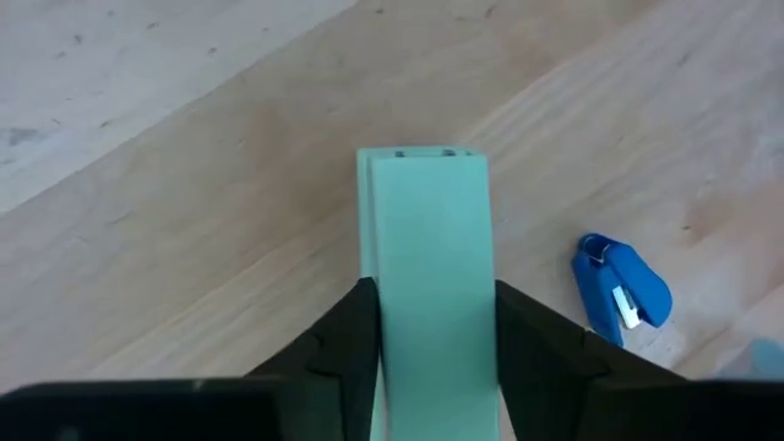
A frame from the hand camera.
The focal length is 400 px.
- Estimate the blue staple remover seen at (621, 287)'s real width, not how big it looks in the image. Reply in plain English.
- About 1.0 in, judging by the image.
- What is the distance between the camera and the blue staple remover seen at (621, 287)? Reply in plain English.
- The blue staple remover seen at (621, 287) sits about 5.4 in away.
